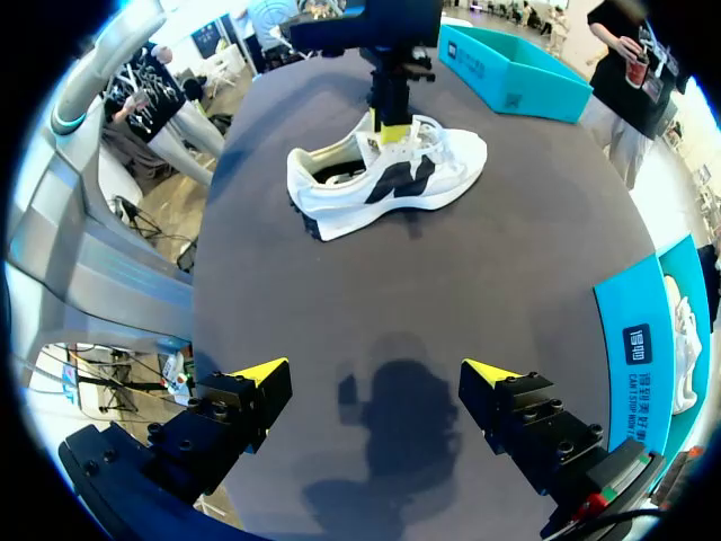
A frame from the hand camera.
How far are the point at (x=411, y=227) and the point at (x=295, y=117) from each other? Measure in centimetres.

approximately 39.5 centimetres

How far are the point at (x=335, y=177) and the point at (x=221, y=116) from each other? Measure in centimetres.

approximately 275.5 centimetres

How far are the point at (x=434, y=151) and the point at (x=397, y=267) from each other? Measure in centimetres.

approximately 15.5 centimetres

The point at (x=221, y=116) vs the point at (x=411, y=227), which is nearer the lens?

the point at (x=411, y=227)

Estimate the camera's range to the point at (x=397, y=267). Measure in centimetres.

approximately 29.7 centimetres

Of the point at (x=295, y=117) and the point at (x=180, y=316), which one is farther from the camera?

the point at (x=180, y=316)

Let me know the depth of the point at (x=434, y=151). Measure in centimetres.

approximately 25.7 centimetres

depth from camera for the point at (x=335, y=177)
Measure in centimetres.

approximately 29.2 centimetres

